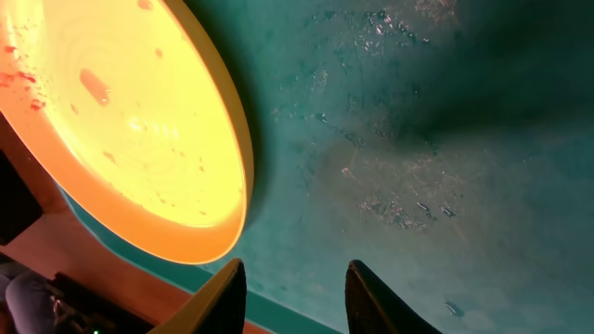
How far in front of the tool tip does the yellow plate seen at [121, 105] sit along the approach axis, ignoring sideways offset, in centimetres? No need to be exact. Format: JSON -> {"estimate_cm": 10}
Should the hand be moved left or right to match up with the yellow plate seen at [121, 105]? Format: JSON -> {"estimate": "left"}
